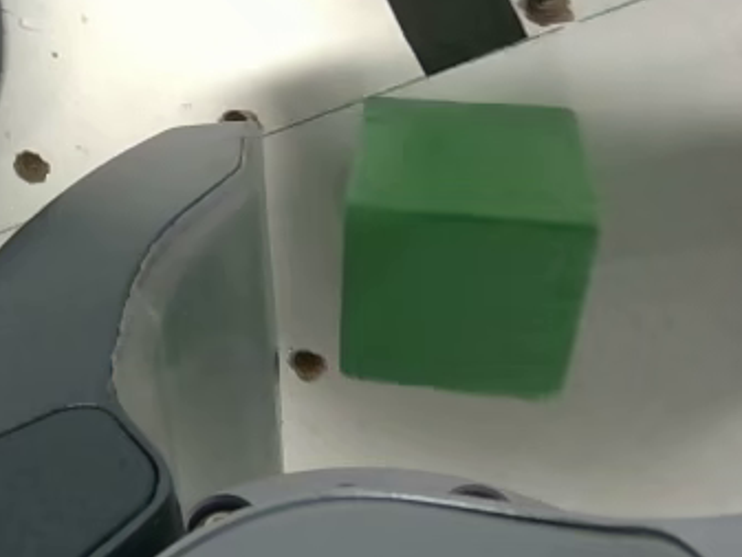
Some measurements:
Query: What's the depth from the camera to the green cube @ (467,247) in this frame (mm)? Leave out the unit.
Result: 138
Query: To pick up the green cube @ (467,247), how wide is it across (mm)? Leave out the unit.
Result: 40
